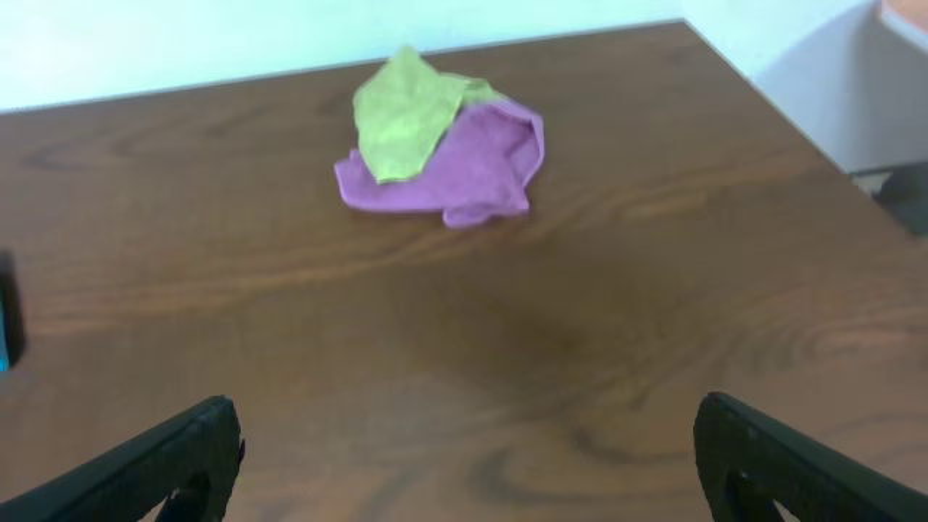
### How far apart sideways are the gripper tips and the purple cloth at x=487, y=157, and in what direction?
right: 24 mm

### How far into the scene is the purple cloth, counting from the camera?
about 450 mm

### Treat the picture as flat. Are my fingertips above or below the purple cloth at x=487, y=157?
below

